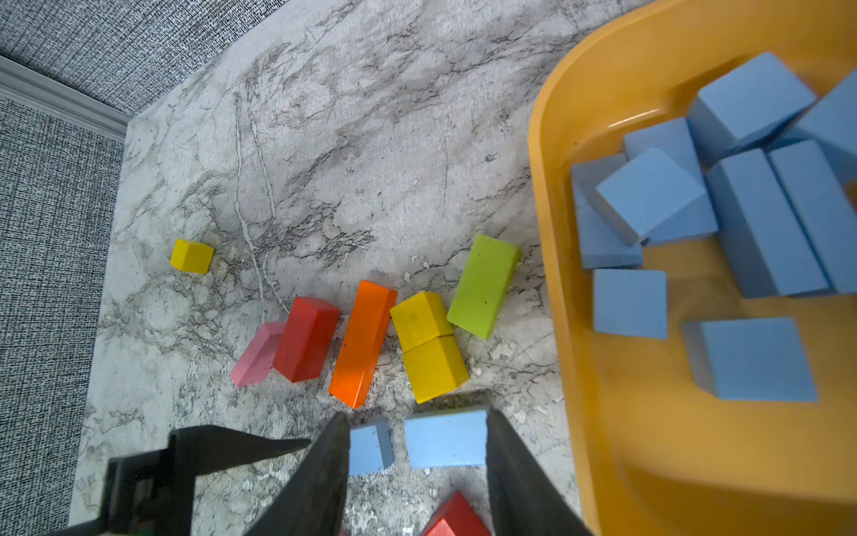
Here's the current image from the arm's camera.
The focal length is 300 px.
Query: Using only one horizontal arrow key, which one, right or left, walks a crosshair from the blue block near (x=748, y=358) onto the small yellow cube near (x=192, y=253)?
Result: left
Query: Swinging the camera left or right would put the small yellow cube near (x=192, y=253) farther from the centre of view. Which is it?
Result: right
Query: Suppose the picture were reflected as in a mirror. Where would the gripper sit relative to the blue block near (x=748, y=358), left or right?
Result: right
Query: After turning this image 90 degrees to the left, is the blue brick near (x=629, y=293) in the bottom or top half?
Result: top
